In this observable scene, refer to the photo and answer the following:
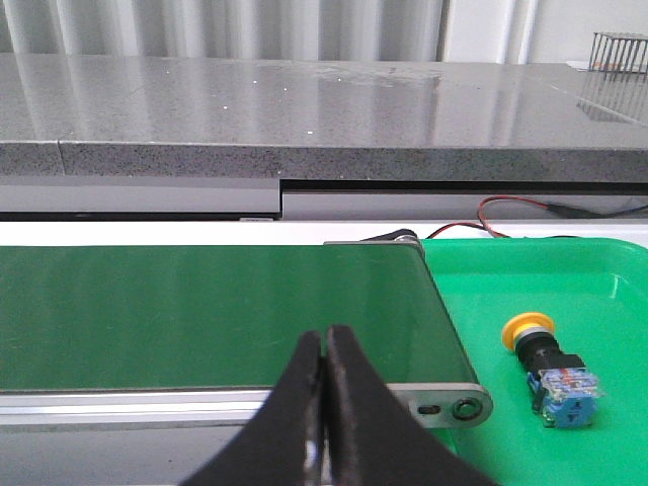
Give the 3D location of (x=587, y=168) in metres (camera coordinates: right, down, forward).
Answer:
(0.297, -0.070, 0.559)

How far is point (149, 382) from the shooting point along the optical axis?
26.1 cm

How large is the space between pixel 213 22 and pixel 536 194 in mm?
732

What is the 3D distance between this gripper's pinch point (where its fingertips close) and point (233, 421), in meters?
0.169

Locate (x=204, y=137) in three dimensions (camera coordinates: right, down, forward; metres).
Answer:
(-0.129, -0.104, 0.554)

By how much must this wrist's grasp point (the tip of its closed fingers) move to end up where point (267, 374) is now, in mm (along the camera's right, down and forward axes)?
(-31, 44, 151)

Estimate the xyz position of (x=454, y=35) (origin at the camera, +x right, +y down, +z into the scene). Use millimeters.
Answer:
(279, -409, 1050)

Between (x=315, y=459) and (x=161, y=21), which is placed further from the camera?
(x=161, y=21)

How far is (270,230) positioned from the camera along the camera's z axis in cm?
56.6

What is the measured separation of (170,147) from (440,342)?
0.364 m

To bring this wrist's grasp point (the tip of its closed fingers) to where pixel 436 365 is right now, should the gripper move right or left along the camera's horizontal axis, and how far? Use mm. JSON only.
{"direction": "right", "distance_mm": 61}

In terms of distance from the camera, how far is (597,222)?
0.598 meters

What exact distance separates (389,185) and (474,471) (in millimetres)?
532

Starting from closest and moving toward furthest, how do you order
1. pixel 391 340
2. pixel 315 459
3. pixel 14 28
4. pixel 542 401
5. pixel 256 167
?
pixel 315 459 < pixel 391 340 < pixel 542 401 < pixel 256 167 < pixel 14 28

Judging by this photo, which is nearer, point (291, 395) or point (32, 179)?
point (291, 395)

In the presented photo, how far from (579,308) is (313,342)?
0.408 meters

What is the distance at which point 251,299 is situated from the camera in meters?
0.327

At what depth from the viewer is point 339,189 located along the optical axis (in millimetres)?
585

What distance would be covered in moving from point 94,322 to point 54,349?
27mm

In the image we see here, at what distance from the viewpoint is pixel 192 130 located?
57.6 cm

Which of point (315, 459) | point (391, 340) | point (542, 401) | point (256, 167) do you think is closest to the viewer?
point (315, 459)

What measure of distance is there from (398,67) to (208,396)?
2.894 ft

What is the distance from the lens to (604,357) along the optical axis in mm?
381

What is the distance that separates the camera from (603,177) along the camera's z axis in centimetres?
56.5

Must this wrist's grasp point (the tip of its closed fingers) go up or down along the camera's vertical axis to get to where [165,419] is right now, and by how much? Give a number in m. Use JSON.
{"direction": "down", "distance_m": 0.065}

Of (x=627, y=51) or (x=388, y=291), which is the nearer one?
(x=388, y=291)

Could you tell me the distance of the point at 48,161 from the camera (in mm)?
529
